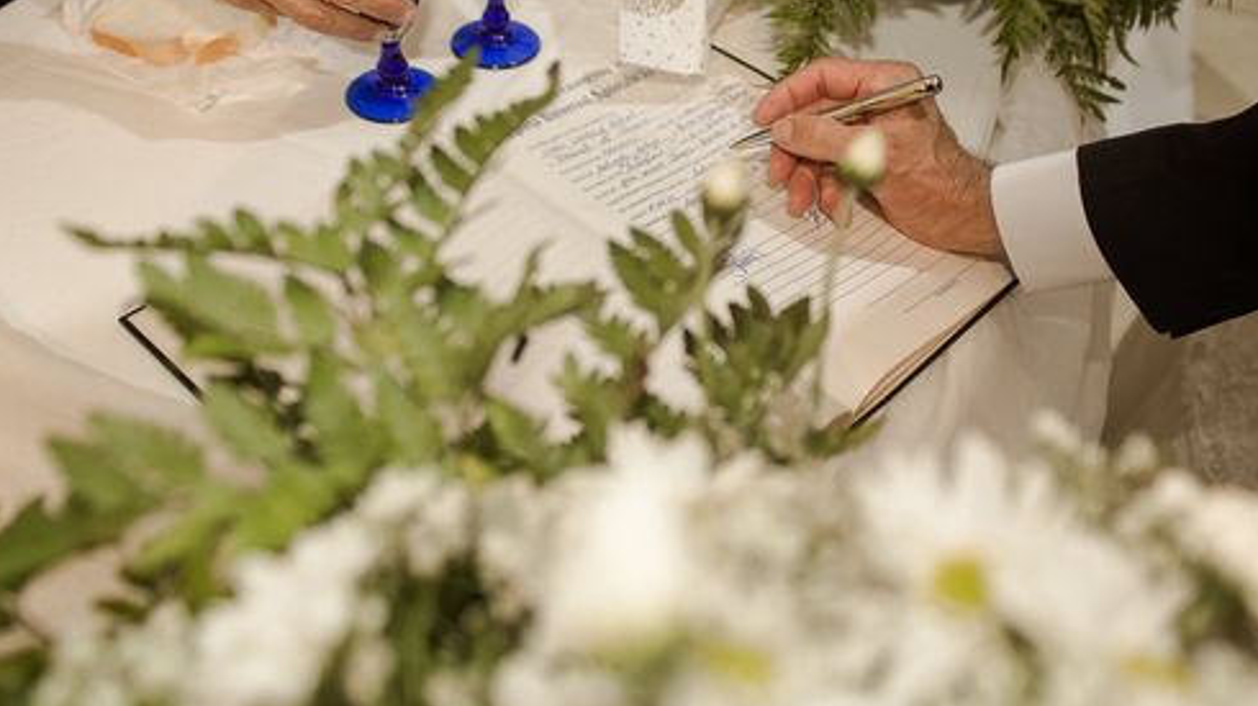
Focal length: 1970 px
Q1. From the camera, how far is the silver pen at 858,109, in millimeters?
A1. It's about 1037mm away.

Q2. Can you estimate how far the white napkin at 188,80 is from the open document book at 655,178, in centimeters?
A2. They're about 27.0cm apart.

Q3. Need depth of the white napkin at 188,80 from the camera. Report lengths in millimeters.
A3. 1088mm from the camera.

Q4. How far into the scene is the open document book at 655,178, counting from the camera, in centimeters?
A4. Maybe 104.1cm.

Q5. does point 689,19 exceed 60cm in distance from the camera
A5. Yes

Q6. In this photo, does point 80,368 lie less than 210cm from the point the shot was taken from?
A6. Yes

